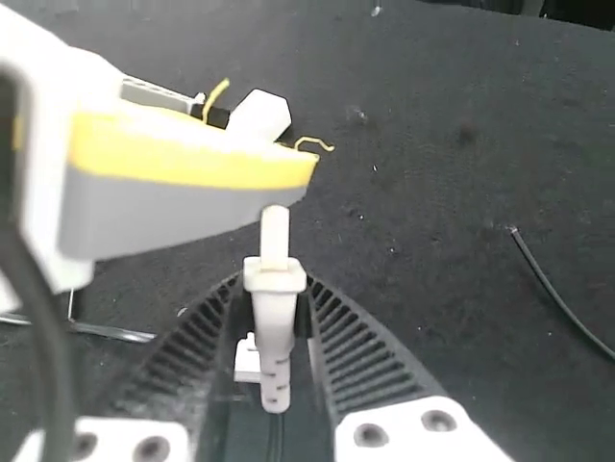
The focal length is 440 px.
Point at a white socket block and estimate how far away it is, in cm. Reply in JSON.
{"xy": [261, 110], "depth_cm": 29.8}
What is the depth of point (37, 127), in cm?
6.1
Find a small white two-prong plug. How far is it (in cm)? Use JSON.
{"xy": [271, 319], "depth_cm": 11.6}
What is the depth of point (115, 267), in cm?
25.5
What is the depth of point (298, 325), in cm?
12.2
